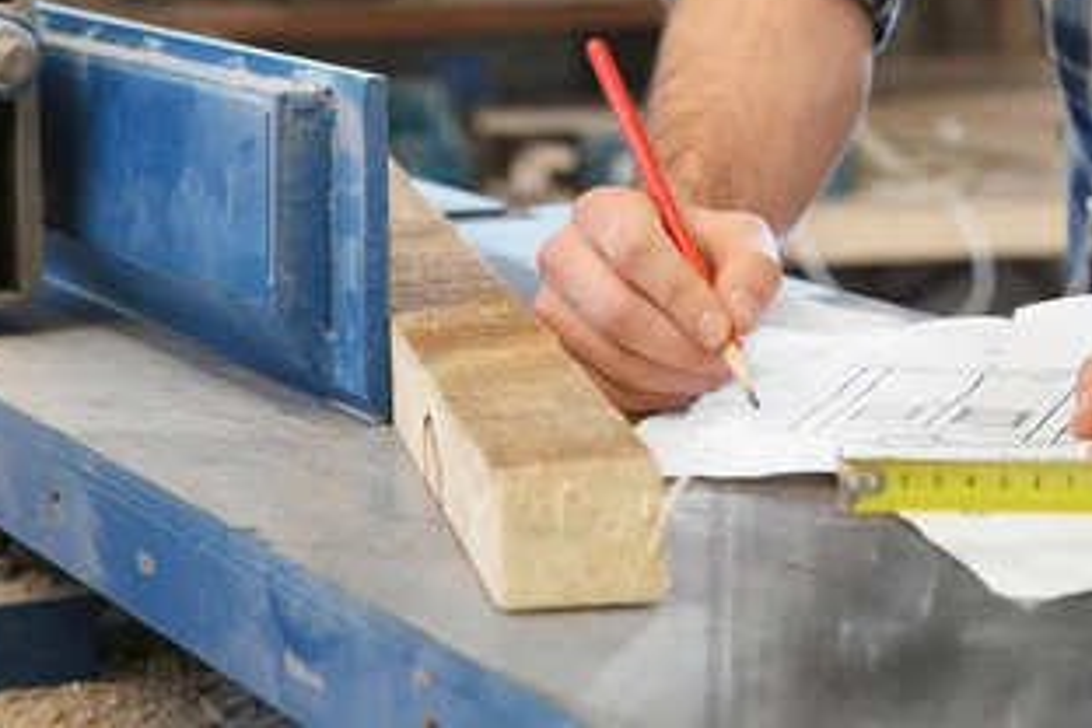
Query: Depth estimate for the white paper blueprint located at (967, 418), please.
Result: 1.2 m
